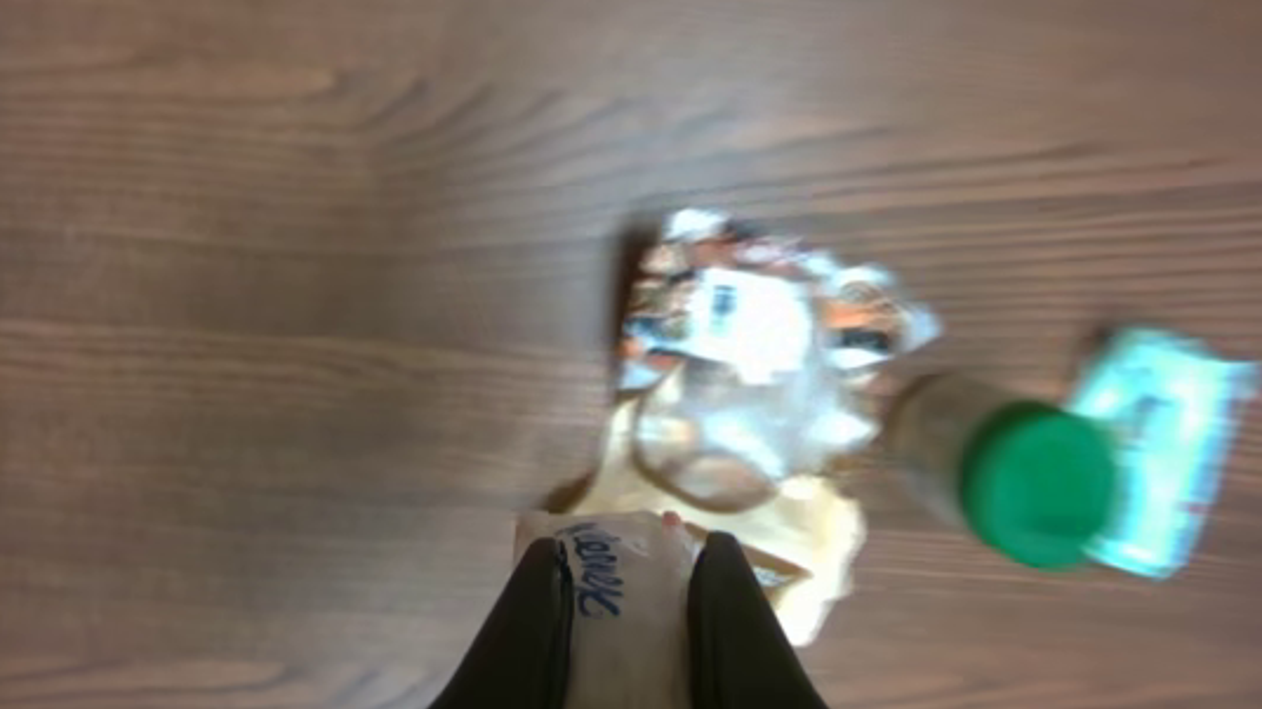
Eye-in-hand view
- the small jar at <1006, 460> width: 59 mm.
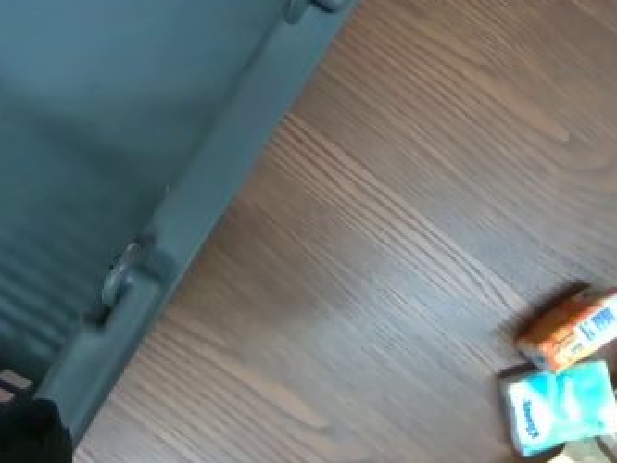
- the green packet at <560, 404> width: 47 mm.
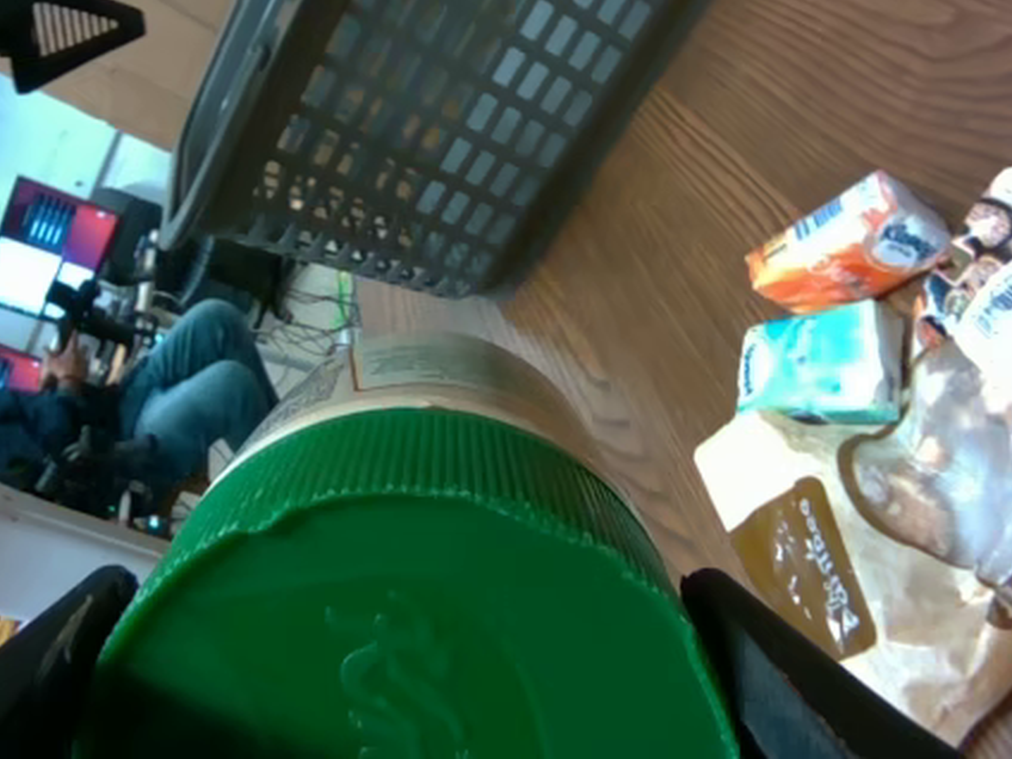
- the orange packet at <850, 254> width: 50 mm.
